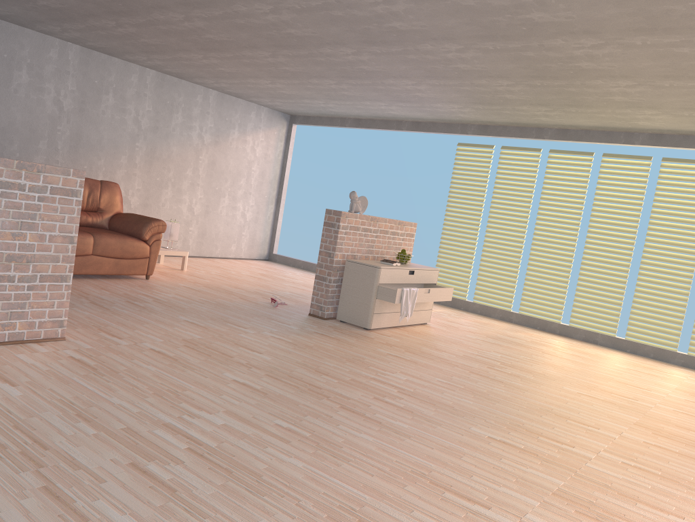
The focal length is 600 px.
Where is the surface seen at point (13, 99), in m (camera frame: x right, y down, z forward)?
(-3.69, -1.78, 6.66)

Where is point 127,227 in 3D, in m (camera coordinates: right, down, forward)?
(-2.34, -0.36, 6.42)

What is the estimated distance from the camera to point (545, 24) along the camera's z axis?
3.91 meters

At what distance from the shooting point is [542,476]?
284 centimetres

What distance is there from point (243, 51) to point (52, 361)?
386 centimetres

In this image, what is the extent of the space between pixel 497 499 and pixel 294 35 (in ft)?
13.4

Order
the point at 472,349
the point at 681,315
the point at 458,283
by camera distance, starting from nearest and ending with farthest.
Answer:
the point at 472,349, the point at 681,315, the point at 458,283

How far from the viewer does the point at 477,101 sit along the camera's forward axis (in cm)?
658

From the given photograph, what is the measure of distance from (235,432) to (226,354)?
1.32 meters

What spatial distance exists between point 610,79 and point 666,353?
3.30 m

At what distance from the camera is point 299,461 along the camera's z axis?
2.56 m

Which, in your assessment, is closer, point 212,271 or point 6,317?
point 6,317

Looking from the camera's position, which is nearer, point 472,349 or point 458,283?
point 472,349

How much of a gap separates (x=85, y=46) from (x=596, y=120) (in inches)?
233

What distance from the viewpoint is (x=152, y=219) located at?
6.39 meters

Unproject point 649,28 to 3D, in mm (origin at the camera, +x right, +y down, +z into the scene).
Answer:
(1843, -1420, 3678)

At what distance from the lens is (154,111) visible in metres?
8.06

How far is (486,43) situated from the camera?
449cm

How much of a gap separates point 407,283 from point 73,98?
454 cm

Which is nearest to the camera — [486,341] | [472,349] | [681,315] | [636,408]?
[636,408]

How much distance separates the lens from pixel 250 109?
30.7 ft

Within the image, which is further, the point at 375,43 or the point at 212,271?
the point at 212,271

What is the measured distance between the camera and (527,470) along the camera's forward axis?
2.88 metres
